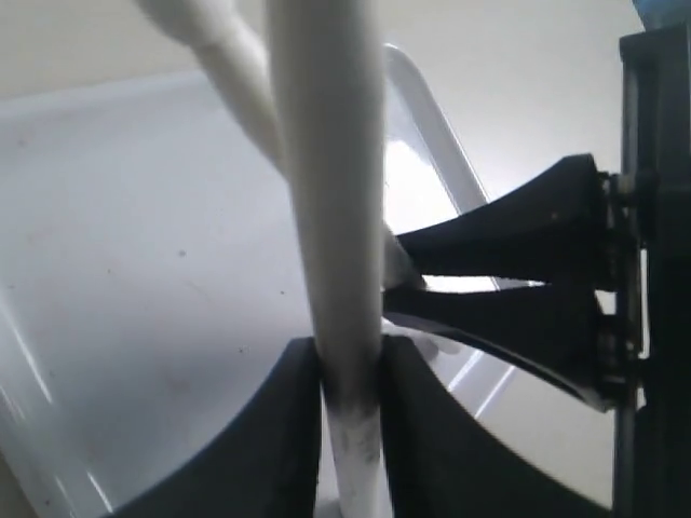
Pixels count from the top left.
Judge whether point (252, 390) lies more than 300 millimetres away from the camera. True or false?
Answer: false
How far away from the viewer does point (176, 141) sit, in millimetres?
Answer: 201 millimetres
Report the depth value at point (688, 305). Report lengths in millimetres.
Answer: 122 millimetres
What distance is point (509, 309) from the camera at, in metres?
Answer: 0.155 metres
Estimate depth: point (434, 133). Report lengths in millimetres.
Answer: 312 millimetres
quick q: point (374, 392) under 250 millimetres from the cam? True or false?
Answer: true
